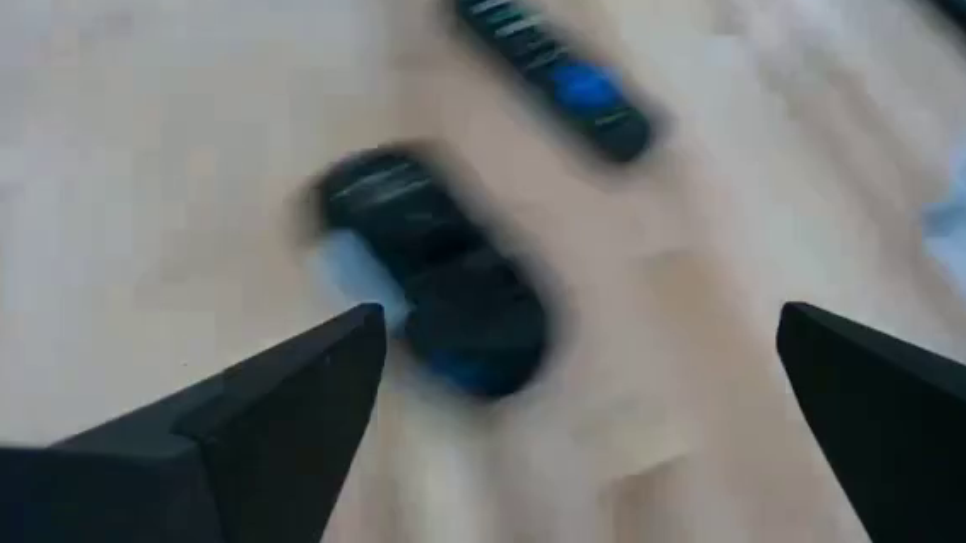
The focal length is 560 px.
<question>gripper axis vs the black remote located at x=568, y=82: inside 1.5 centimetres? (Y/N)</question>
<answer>N</answer>
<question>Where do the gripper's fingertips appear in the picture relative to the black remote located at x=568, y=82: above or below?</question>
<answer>below</answer>
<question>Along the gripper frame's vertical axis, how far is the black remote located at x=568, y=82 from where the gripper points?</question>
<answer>up 3.1 centimetres</answer>
